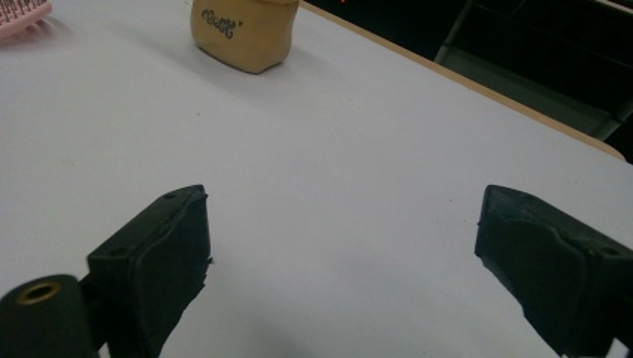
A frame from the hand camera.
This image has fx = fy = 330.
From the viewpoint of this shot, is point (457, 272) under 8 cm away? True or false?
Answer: false
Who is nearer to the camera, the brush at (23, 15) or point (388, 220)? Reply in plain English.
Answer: Point (388, 220) is nearer.
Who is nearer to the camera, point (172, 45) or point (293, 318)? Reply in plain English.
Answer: Point (293, 318) is closer to the camera.
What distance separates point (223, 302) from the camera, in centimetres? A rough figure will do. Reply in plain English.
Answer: The depth is 13 cm.
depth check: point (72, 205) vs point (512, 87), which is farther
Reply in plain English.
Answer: Point (512, 87) is further away.
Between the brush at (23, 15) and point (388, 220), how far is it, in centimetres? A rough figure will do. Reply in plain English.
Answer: Straight line: 28 cm.
